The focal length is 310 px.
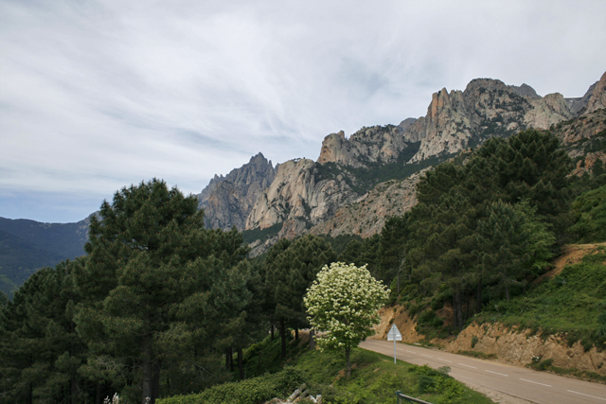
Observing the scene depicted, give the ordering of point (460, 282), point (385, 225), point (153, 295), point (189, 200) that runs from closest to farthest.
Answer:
point (153, 295)
point (189, 200)
point (460, 282)
point (385, 225)

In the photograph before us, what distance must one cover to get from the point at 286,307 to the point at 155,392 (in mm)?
11888

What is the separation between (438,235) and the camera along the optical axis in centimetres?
2562

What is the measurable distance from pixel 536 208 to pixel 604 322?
11175mm

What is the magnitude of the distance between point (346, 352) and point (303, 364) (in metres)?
8.99

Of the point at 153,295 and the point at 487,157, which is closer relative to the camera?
the point at 153,295

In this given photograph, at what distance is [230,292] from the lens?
20.8 m

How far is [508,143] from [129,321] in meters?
32.0

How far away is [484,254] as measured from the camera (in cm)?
2125

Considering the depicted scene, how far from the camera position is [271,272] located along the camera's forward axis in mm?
31938

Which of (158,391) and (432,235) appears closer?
(158,391)

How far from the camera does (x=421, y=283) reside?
28.5m

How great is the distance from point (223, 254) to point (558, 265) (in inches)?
1022

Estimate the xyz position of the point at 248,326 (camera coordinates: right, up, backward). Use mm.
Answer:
(-4502, -10336, -25234)

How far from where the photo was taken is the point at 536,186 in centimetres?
2358

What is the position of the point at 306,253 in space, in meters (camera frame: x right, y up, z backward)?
(0.30, -4.63, -27.62)

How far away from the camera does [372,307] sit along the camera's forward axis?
15984mm

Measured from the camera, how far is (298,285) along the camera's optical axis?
86.0 ft

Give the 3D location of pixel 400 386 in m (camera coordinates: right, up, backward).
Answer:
(4.14, -7.88, -13.02)

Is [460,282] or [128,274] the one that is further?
[460,282]

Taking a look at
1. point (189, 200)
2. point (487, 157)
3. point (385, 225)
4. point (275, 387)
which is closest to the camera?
point (275, 387)

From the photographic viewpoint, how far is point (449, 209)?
26.3 metres

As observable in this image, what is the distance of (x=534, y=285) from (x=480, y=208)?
6.99 m
